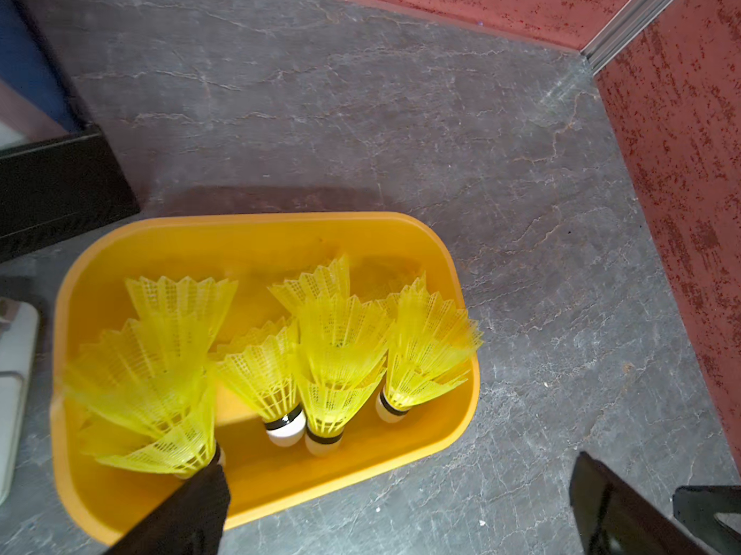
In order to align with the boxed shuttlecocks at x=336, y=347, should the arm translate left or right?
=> Left.
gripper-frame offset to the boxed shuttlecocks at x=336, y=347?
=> 4.0 centimeters left / 5.1 centimeters down / 12.1 centimeters forward.
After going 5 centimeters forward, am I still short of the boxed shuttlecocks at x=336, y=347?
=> Yes
